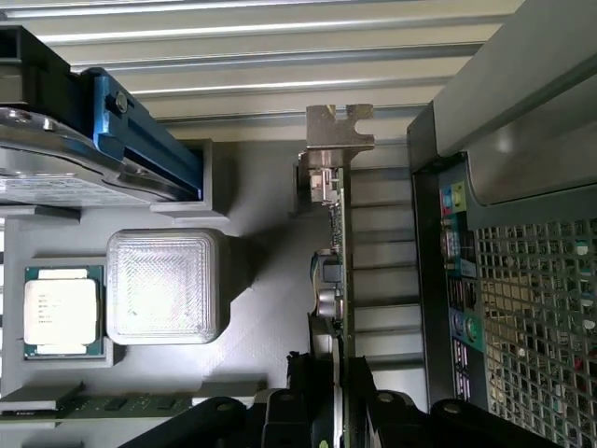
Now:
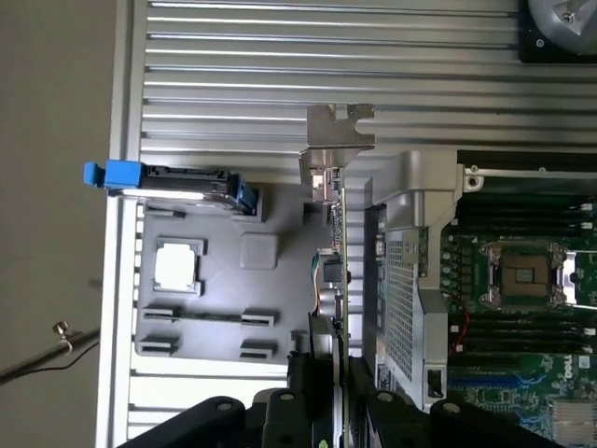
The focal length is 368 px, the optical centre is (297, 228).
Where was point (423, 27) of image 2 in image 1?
out of view
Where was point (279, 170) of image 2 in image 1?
[244, 117]
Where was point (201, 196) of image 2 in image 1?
out of view
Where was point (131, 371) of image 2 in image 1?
out of view
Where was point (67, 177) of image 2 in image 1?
hidden
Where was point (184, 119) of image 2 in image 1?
[70, 44]
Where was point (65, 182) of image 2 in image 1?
hidden
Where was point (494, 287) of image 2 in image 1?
out of view
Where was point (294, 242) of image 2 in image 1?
[284, 246]
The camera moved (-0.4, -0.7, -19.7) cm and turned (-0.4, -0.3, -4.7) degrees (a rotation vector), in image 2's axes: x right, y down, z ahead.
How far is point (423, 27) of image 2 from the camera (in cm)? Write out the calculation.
In image 1: out of view, so can't triangulate
Estimated depth ≈ 44.3 cm
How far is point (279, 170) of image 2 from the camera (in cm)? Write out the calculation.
In image 1: (244, 117)
Lens distortion: small
Corrected for the turn = (244, 117) rotated by (0.4, 0.3, 4.7) degrees = (255, 110)
Shift in y = 110 - 170 = -60 px
Pixels from centre = 110 - 228 = -118 px
Depth = (focal length · move down - pixels from centre · move ahead) / shift = (368 · (-0.7) - (-118) · (-19.7)) / (-60) = (-257.6 - 2324.6) / (-60) = -2582.2 / (-60) = 43.0 cm
